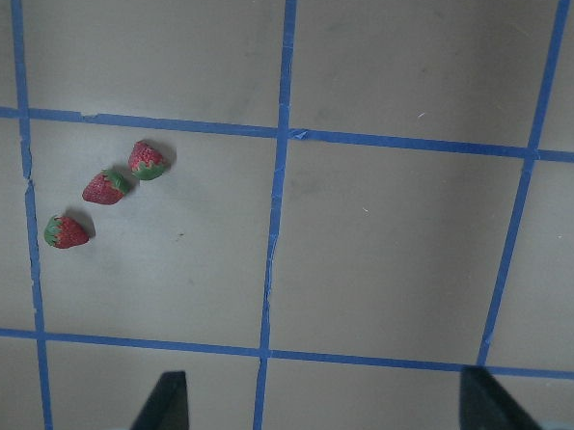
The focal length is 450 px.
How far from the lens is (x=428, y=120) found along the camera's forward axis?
414 millimetres

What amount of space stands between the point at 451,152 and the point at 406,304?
0.161 meters

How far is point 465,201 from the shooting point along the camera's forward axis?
1.428 ft

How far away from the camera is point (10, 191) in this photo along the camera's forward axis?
0.439 m

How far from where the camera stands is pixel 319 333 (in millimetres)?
477

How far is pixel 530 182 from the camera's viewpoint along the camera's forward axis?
16.89 inches

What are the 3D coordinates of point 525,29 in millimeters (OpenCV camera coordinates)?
(208, -163, 391)

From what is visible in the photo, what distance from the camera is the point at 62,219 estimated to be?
1.407 ft

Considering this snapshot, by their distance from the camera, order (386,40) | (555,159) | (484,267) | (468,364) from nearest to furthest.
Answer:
(386,40)
(555,159)
(484,267)
(468,364)

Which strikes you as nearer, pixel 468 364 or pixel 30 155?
pixel 30 155

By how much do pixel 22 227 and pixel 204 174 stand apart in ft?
0.634

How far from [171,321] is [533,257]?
1.241 feet

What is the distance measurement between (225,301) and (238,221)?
0.089 meters

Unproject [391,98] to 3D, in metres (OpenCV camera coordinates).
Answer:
(0.095, -0.106, 0.410)

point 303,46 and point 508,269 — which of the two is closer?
point 303,46

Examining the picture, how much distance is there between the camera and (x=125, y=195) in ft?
1.441

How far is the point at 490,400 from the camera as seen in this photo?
4.86 inches

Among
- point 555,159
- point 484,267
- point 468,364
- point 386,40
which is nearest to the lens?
point 386,40

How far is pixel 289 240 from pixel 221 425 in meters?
0.239

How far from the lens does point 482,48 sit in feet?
1.300

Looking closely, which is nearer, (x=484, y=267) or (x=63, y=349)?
(x=484, y=267)

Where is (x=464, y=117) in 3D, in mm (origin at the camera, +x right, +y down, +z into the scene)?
(163, -90, 413)

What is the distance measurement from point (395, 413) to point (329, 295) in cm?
16.5
